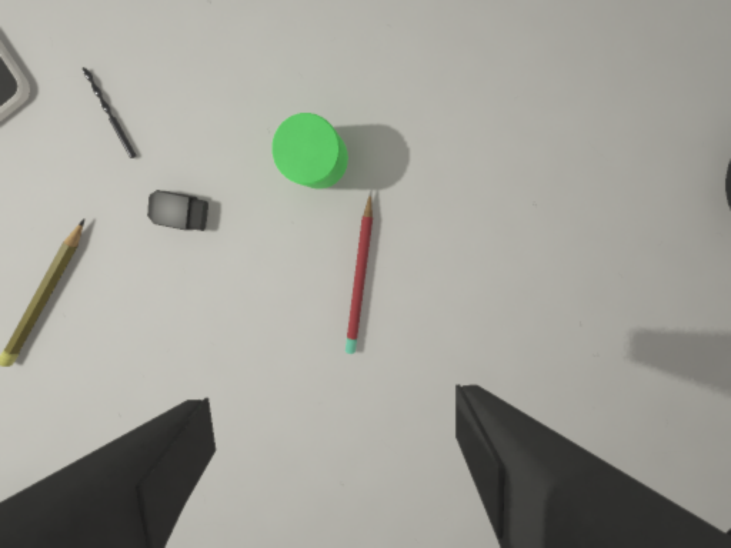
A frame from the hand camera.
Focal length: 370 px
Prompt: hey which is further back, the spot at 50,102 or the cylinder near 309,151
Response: the spot at 50,102

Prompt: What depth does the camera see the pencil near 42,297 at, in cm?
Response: 26.7 cm

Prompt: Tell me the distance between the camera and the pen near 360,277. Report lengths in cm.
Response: 24.7 cm

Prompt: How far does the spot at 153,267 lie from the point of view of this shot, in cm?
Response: 26.5 cm

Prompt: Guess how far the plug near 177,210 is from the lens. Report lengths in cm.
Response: 24.6 cm

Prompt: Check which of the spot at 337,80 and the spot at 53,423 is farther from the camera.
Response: the spot at 53,423

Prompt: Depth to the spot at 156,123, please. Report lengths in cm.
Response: 24.9 cm

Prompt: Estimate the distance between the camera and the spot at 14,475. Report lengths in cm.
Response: 30.3 cm

